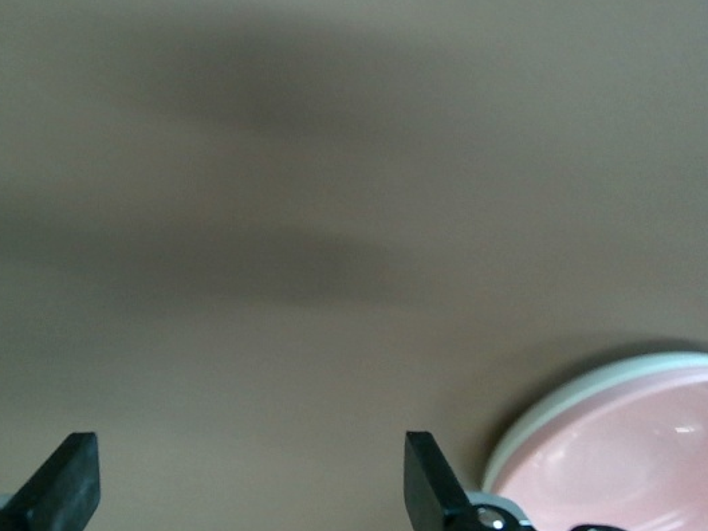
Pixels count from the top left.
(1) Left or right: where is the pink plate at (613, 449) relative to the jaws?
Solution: Right.
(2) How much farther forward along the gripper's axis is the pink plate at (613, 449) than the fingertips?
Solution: 133 millimetres.
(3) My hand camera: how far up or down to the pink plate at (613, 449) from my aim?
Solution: 69 millimetres down.
